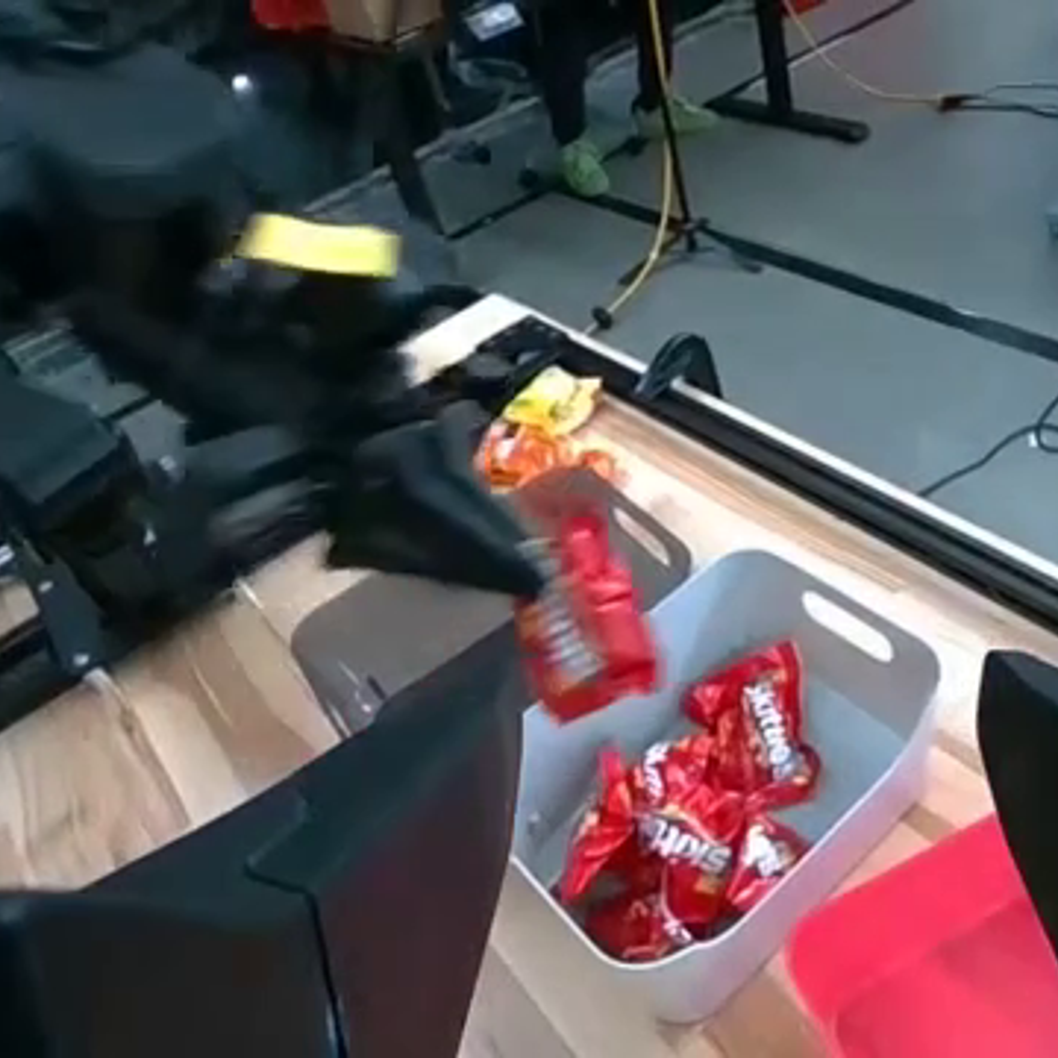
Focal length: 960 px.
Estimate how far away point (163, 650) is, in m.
0.65
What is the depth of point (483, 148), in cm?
361.9
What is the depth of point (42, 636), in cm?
66.2
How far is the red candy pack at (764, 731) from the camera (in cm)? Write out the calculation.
Real size ≈ 7.8 cm
Edges: (734, 666), (798, 801)
Apparent size = √((798 − 734)² + (801 − 666)²) = 149 px
Depth = focal length × real size ÷ apparent size = 960 × 7.8 ÷ 149 = 50.3 cm
